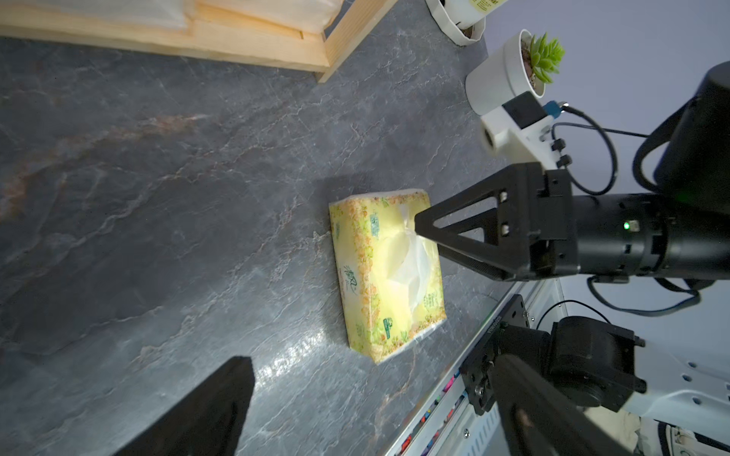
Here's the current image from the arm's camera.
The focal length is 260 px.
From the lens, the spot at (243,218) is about 187 millimetres away.
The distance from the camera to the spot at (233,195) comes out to 185 millimetres.
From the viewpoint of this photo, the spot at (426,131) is 333 millimetres away.
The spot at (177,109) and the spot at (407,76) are 254 millimetres apart.
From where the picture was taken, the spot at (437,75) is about 364 millimetres away.
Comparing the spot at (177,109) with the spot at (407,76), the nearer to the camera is the spot at (177,109).
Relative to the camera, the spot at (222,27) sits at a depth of 165 millimetres.
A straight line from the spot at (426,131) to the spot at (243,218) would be 247 millimetres long.
